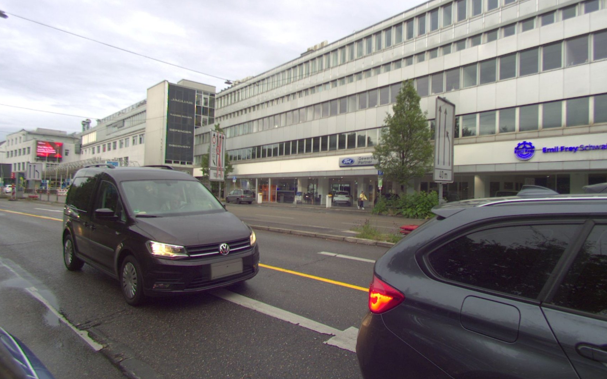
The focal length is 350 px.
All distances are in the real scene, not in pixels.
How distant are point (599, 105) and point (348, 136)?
19690 mm

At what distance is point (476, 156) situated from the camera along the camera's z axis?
24256mm

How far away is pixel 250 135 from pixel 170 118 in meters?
19.8

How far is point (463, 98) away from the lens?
25.2m

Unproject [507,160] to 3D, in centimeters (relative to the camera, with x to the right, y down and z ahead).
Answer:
(1317, -181, 2285)

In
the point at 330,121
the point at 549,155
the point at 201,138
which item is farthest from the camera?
the point at 201,138

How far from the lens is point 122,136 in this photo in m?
73.2

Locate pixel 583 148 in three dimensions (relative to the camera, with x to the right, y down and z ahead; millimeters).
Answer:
(15732, -2257, 19827)

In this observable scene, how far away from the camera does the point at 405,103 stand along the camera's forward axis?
2572 cm

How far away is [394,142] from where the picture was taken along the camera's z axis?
2442cm

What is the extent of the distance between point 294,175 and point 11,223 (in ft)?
92.7

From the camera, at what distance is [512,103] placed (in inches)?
892

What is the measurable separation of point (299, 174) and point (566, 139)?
80.0 feet

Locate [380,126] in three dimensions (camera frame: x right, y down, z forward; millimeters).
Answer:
(6741, -5338, 30745)

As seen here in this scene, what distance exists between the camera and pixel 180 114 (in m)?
60.2

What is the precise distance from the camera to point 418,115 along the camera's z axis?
2517 centimetres

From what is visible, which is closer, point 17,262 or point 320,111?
point 17,262

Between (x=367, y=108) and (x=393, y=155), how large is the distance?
18.1ft

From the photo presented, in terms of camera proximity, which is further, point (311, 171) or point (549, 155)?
point (311, 171)

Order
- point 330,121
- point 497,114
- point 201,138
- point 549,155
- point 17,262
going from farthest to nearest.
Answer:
point 201,138, point 330,121, point 497,114, point 549,155, point 17,262

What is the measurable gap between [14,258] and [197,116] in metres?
58.3

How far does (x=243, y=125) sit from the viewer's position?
166ft

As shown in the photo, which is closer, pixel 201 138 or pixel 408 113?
pixel 408 113
